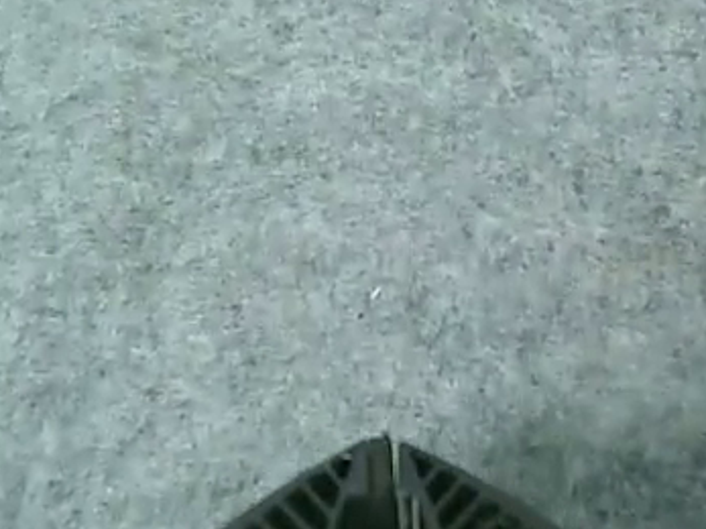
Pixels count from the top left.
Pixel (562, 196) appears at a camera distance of 20 centimeters.
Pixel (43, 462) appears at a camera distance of 19 centimeters.
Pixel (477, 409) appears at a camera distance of 18 centimeters.
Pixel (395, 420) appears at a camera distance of 18 centimeters.
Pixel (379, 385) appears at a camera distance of 19 centimeters.
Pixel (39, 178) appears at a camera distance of 23 centimeters.
